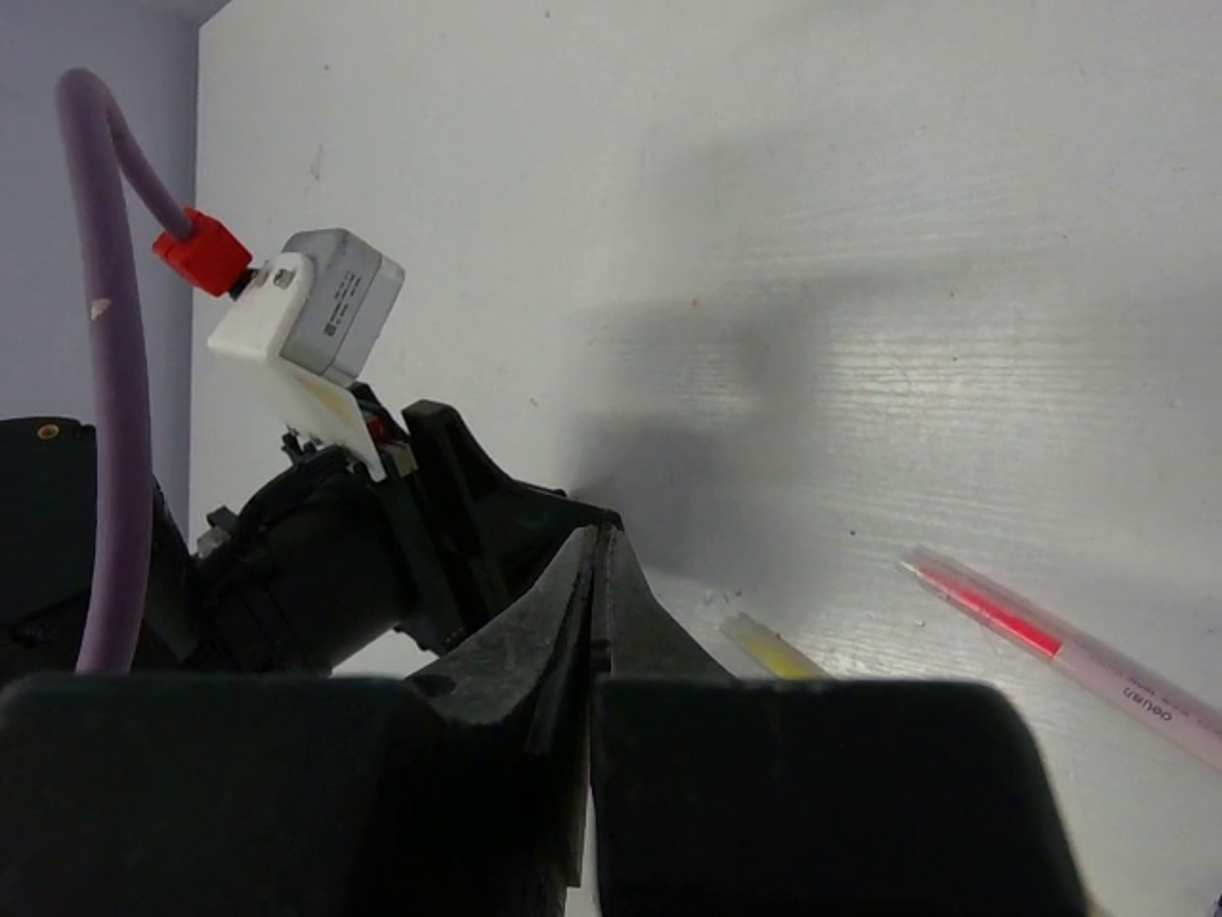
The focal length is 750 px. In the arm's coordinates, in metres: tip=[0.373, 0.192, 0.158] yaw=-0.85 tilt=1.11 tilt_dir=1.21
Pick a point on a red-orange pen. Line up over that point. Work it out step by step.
Red-orange pen: at (1096, 667)
Going straight down, the gripper lands at: (906, 520)
Error right in the image ≈ 0.056 m
Error up in the image ≈ -0.040 m
Image right, in the arm's axes = (cos(yaw), sin(yaw)) = (cos(-0.85), sin(-0.85)) = (0.660, -0.751)
Image up, in the arm's axes = (-sin(yaw), cos(yaw)) = (0.751, 0.660)
Move = error right · image right + error up · image up = 0.056 · (0.660, -0.751) + (-0.040) · (0.751, 0.660) = (0.007, -0.068) m
New position = tip + move = (0.373, 0.192) + (0.007, -0.068) = (0.380, 0.124) m
Length of the move = √(0.007² + (-0.068)²) = 0.068 m
Lined up to begin with (within 0.02 m)? 0.068 ≥ 0.02, so no
